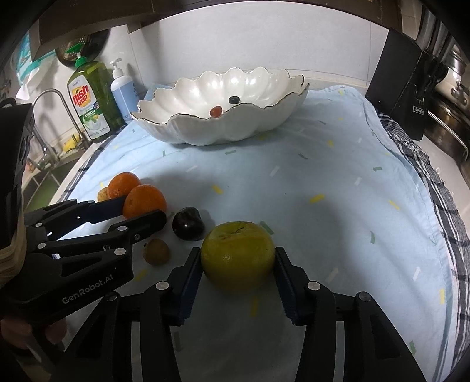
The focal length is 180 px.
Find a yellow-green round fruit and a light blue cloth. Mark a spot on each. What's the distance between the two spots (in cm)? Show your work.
Yellow-green round fruit: pixel (237, 252), depth ~ 9.5 cm
Light blue cloth: pixel (338, 195), depth ~ 15.9 cm
Offset across the image ~ 10.5 cm
Depth offset = 15.9 - 9.5 = 6.4 cm
Distance = sqrt(offset across the image**2 + depth offset**2) = sqrt(10.5**2 + 6.4**2) = 12.3 cm
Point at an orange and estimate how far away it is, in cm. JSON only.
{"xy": [146, 198], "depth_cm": 14.4}
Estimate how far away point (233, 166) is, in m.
0.204
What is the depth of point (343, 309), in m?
0.061
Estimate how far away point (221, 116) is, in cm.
16.3
